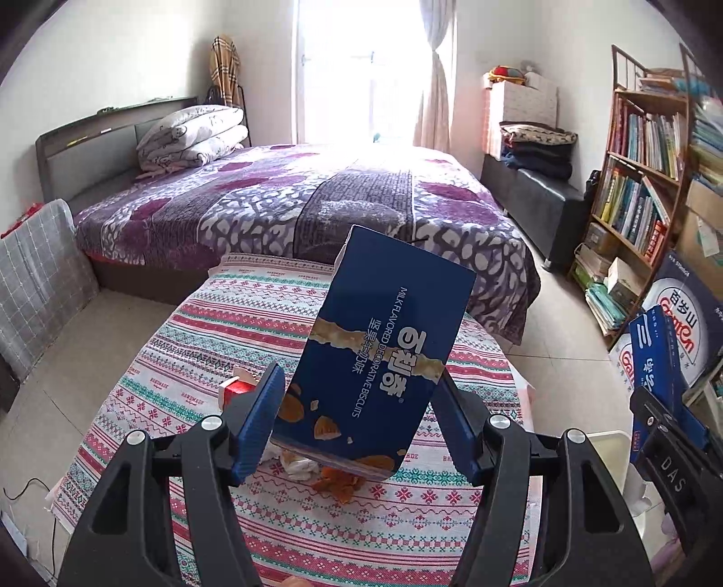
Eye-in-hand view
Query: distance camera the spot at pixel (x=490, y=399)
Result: Depth: 0.333 meters.
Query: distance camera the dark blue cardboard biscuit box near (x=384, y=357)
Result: Depth: 0.103 meters.
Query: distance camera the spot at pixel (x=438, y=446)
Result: Depth: 0.289 meters.
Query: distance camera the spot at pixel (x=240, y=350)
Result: Depth: 0.398 meters.
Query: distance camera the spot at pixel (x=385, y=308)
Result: Depth: 0.104 meters.
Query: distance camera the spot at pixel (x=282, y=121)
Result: Depth: 2.226 meters.
